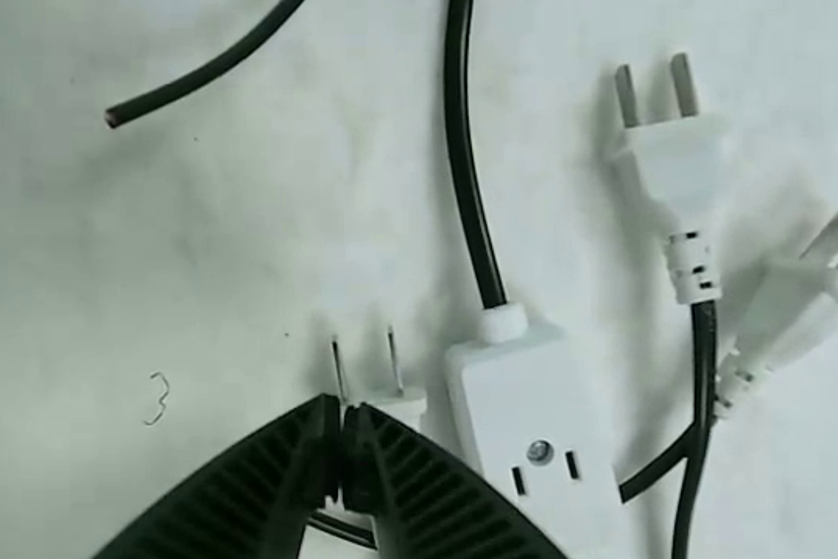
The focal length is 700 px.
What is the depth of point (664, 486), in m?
0.179
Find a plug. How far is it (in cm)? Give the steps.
Position in the image: (807, 295)
Edge pixels: (762, 283), (811, 349)
Size in the image = √((811 - 762)² + (349 - 283)²) = 82 px
Actual size ≈ 1.9 cm
Depth = focal length · actual size / size in the image = 700 · 1.9 / 82 = 16.2 cm
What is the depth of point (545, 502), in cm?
15.6
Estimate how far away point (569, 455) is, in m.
0.155
